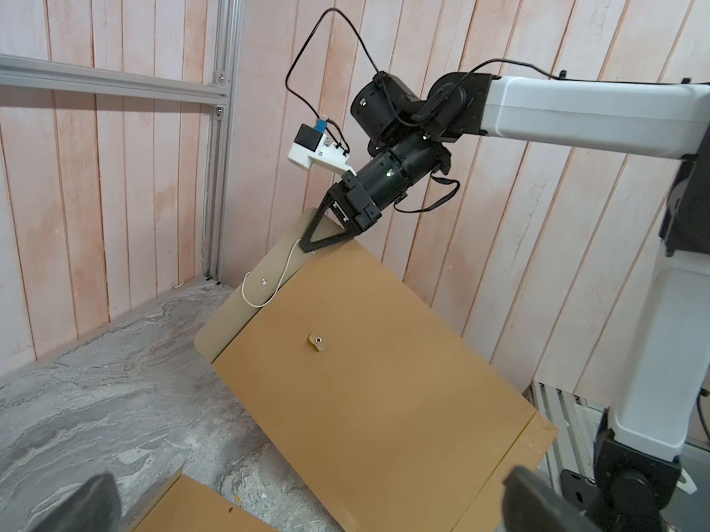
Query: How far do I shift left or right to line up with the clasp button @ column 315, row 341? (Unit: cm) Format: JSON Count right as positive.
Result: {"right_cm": 0.9}
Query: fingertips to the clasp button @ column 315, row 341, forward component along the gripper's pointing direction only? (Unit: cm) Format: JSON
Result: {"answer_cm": 32.3}
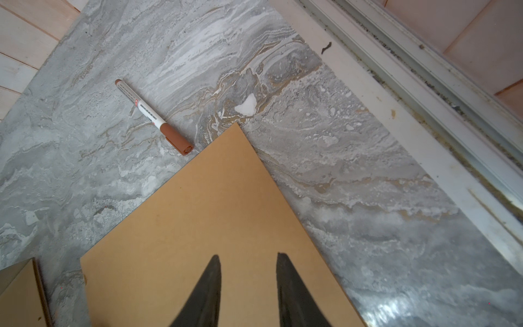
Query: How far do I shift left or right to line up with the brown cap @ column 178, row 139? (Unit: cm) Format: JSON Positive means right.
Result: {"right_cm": -7.4}
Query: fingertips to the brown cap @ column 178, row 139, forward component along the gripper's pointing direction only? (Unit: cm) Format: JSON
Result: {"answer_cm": 10.9}
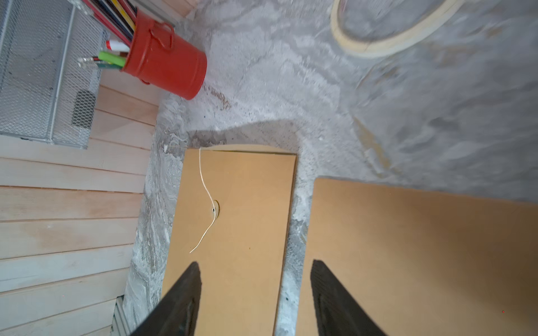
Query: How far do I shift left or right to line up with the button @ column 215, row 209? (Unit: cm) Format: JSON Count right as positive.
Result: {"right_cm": -6.2}
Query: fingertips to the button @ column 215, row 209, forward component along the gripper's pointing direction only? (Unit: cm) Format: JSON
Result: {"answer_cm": 15.0}
